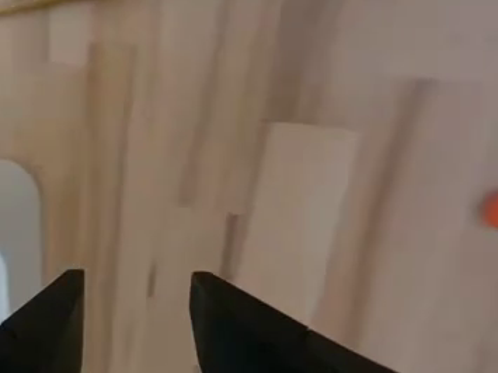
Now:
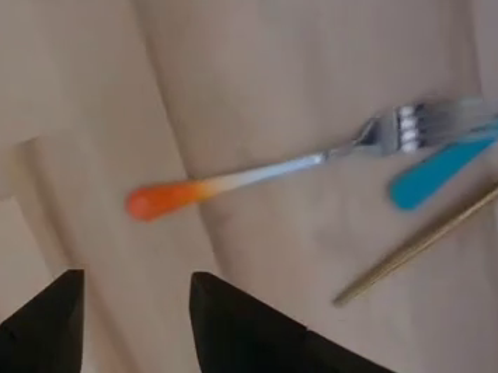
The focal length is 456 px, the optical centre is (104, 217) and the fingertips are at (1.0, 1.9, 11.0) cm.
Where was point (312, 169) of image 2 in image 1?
out of view
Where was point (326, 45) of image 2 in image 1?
out of view
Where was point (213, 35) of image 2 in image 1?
out of view
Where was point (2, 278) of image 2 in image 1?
[276, 210]
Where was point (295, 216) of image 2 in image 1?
out of view
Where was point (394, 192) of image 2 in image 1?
out of view
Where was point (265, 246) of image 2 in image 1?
out of view
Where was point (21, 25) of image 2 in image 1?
out of view
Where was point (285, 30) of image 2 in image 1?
out of view
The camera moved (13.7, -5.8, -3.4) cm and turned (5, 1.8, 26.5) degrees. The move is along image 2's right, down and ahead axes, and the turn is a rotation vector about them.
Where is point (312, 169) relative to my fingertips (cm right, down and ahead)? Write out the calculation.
Match in image 1: out of view, so can't triangulate
Depth by eye ≈ 23.0 cm
Right of the camera = (x - centre x) · depth / focal length = (312 - 104) · 23.0 / 456 = 10.5 cm
Down from the camera = (y - centre y) · depth / focal length = (169 - 217) · 23.0 / 456 = -2.4 cm
Offset = (right, down, depth) - fingertips = (10.5, -2.4, 23.0) - (1.0, 1.9, 11.0) = (9.5, -4.3, 12.0) cm
Would closing now pinch that exact spot? no
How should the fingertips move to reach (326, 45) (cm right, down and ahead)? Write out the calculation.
Match in image 1: out of view, so can't triangulate
Depth by eye ≈ 20.9 cm
Right of the camera ≈ 10.3 cm
Down from the camera ≈ -8.0 cm
Offset = (right, down, depth) - fingertips = (10.3, -8.0, 20.9) - (1.0, 1.9, 11.0) = (9.3, -9.9, 9.9) cm
Would closing now pinch that exact spot? no
